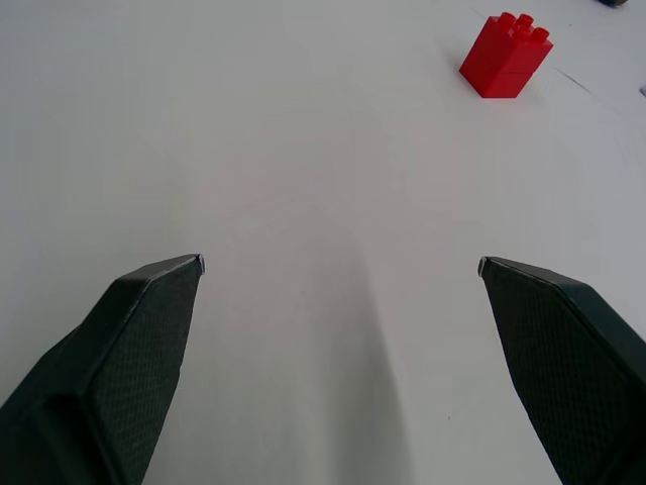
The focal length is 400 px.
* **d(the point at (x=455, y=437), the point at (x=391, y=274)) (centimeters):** 5.8
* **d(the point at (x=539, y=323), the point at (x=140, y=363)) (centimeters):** 7.1
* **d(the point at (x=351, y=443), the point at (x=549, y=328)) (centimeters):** 6.6
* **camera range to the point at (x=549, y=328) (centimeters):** 7.1
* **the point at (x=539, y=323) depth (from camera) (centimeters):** 7.4
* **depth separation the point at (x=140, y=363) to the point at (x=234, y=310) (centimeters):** 6.2
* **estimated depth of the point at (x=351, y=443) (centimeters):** 11.2
